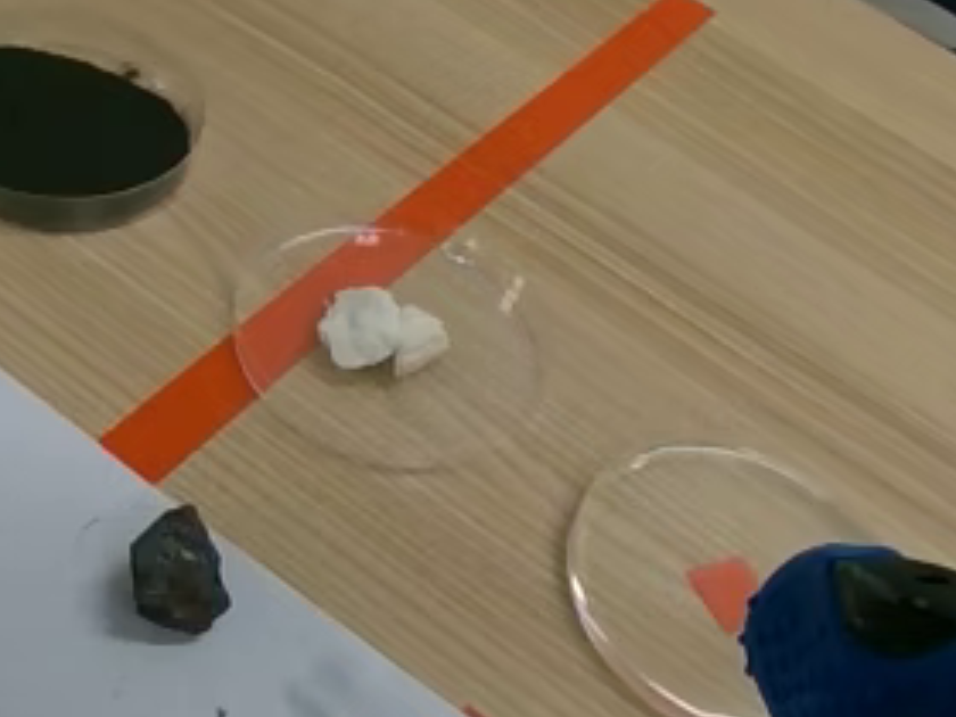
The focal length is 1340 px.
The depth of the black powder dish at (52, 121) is 15.8 inches.
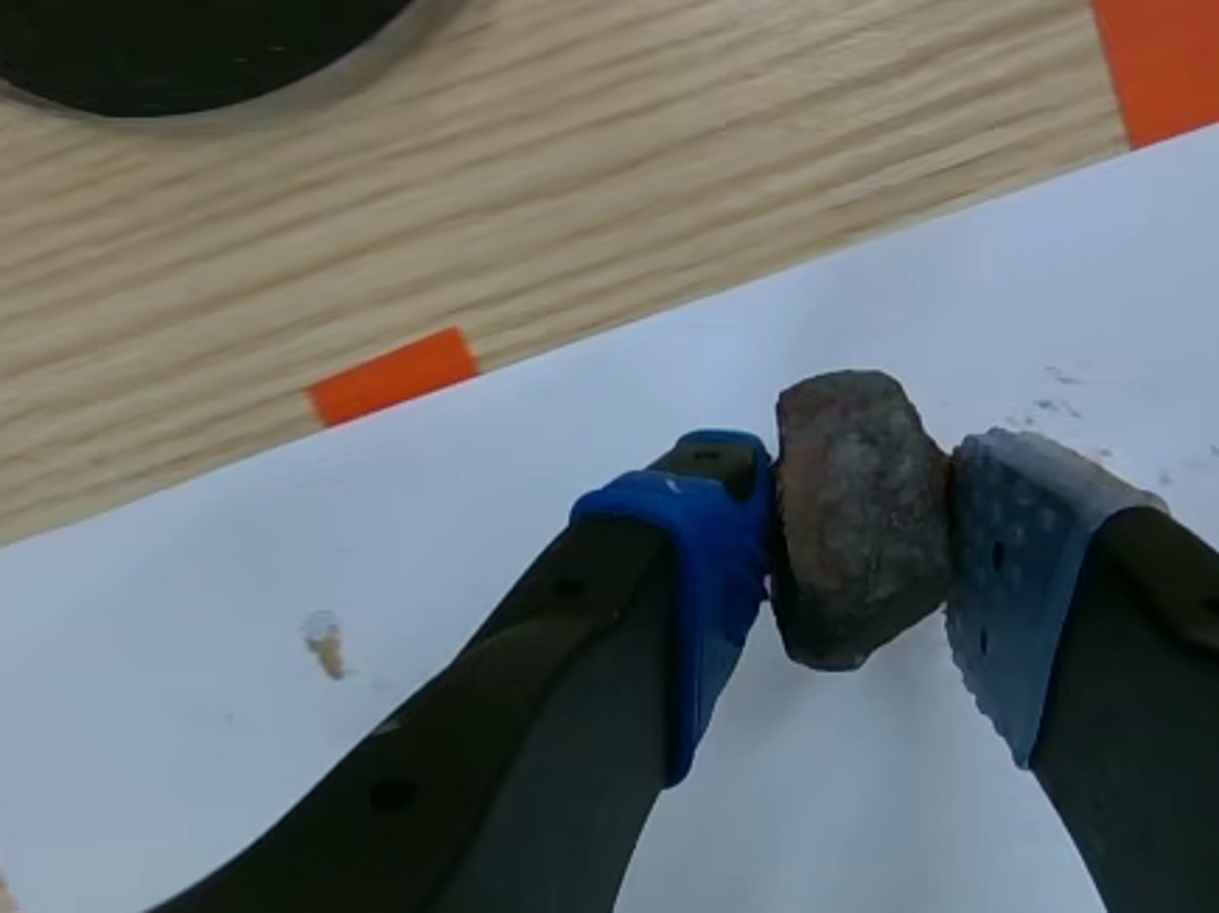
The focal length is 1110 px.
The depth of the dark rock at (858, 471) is 5.2 inches.
